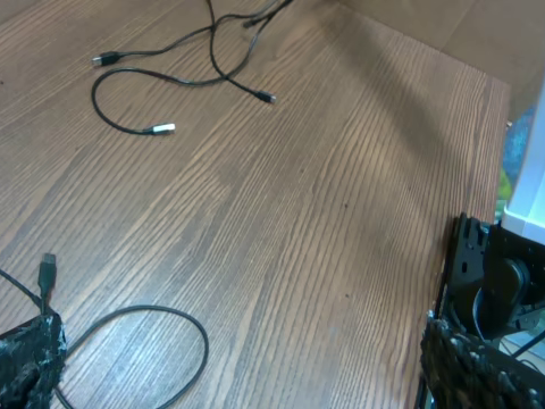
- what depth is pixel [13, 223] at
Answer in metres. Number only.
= 0.394
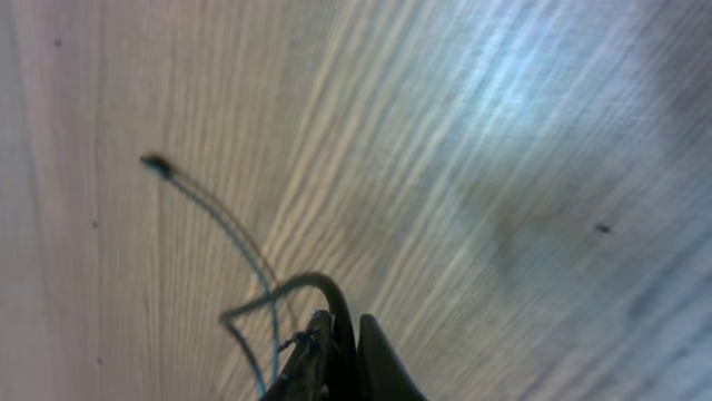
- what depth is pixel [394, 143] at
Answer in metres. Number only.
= 0.172
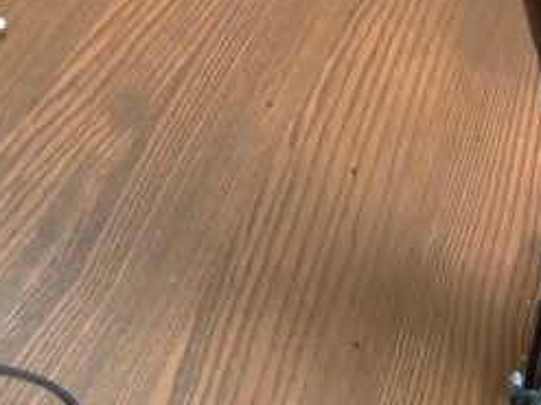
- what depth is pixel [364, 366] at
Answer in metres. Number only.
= 0.456
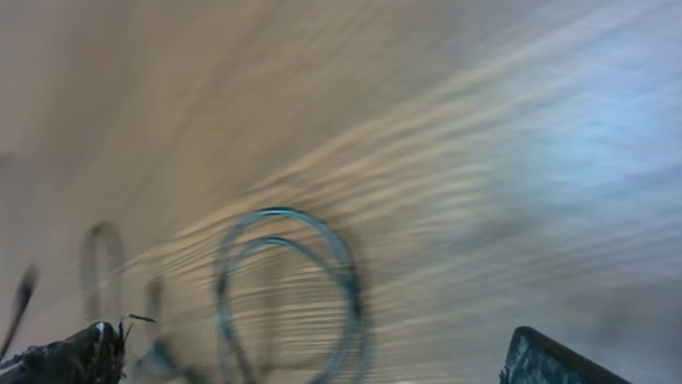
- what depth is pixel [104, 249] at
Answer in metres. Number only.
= 0.519
